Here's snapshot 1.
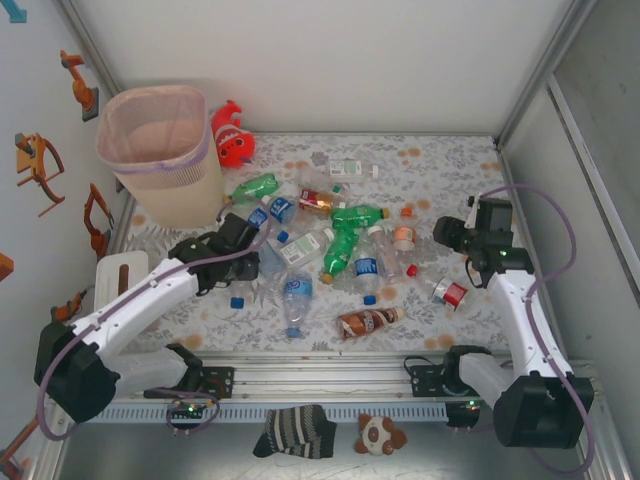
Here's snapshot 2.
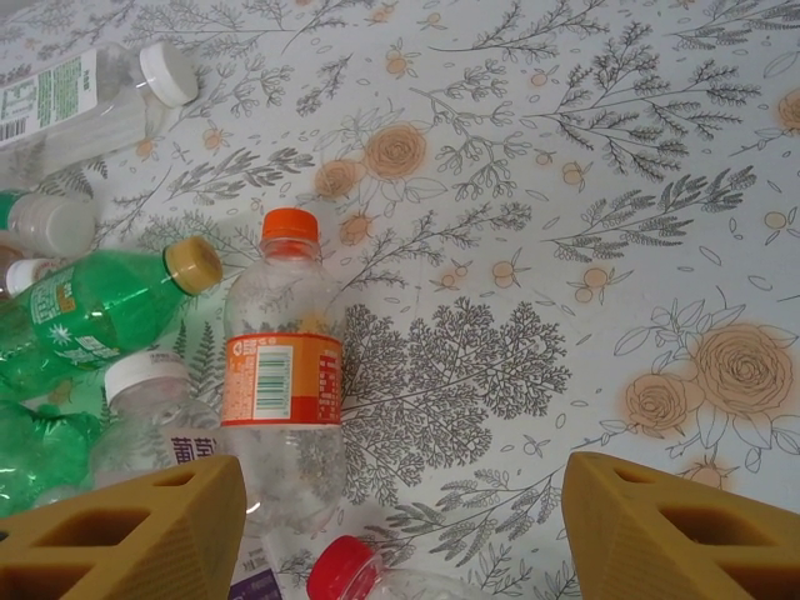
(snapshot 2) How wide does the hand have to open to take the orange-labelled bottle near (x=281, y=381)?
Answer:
Around 5.3 centimeters.
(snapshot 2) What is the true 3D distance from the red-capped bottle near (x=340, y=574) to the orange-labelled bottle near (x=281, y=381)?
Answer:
Around 8.7 centimeters.
